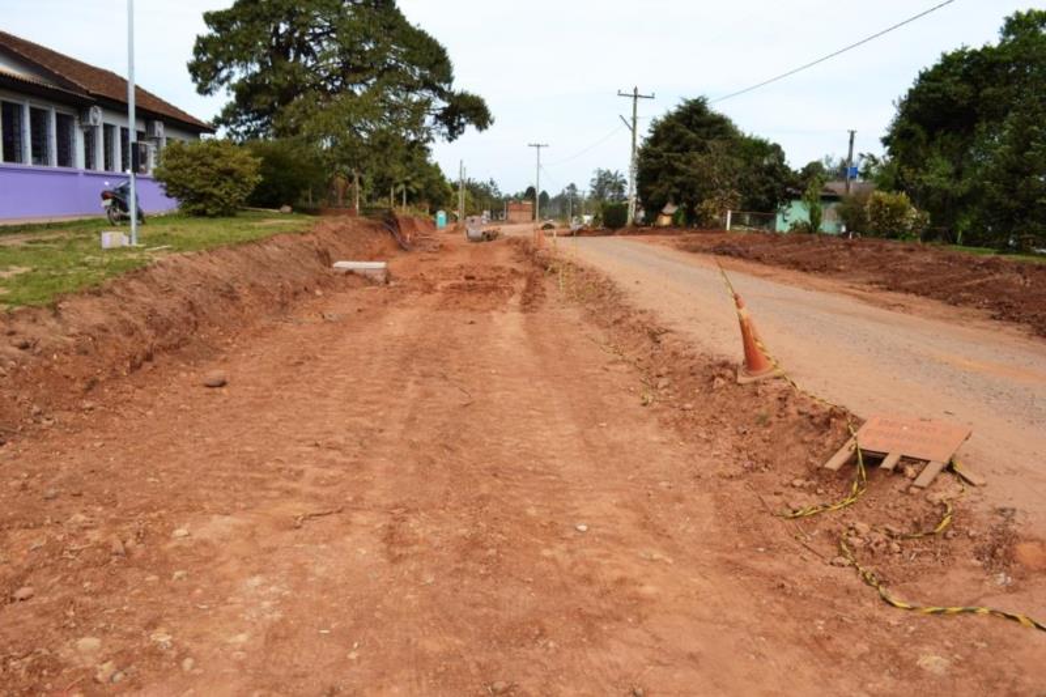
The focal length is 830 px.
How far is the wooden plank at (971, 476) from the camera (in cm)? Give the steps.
Endpoints: (953, 466), (984, 486)
Physical size ≈ 25.2 cm
Apparent size = sqrt((984 - 953)^2 + (486 - 466)^2) = 37 px
Depth = focal length * physical size / apparent size = 830 * 25.2 / 37 = 565.3 cm
